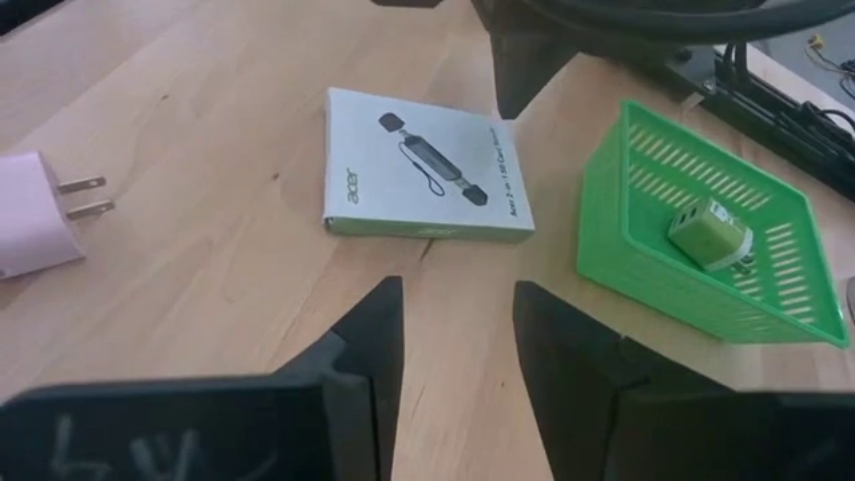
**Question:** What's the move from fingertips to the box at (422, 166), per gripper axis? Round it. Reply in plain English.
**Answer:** The hand-frame displacement from the fingertips to the box is 1 cm left, 1 cm up and 14 cm forward.

